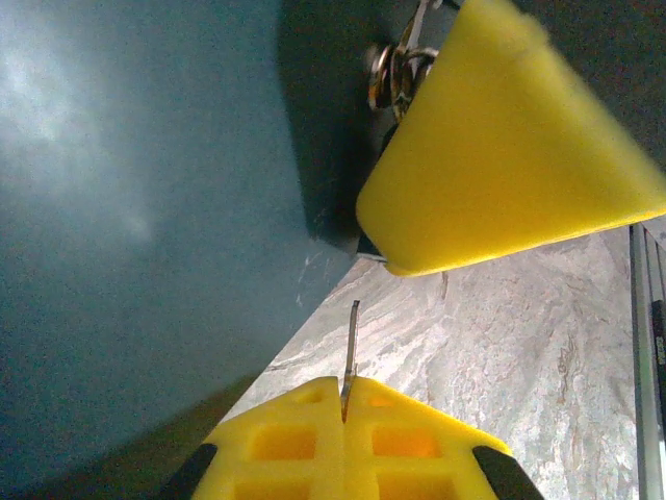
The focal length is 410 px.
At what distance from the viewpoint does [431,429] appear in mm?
69

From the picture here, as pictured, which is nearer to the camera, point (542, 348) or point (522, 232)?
point (522, 232)

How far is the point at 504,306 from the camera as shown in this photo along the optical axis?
28.6cm

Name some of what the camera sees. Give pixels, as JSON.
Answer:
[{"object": "key", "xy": [351, 344]}, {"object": "dark blue box", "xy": [135, 208]}, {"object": "padlock", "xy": [393, 73]}]

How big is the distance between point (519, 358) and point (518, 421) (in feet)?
0.144

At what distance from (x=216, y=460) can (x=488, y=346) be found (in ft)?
0.736

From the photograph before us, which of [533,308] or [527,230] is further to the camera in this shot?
[533,308]

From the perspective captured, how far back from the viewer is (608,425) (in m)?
0.291

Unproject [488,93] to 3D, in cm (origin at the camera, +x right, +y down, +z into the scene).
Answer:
(1.8, -1.9, 4.9)

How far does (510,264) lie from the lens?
32.2 centimetres

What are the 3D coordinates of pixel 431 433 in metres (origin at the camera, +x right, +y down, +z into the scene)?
(0.016, 0.031, 0.069)

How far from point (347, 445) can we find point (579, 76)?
6.0 centimetres

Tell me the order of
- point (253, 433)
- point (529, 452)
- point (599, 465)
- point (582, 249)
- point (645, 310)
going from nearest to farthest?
point (253, 433)
point (529, 452)
point (599, 465)
point (582, 249)
point (645, 310)

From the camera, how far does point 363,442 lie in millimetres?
65

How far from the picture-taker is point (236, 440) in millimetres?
65

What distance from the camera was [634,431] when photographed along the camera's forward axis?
30.9 cm

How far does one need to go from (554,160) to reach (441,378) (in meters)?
0.187

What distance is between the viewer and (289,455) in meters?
0.073
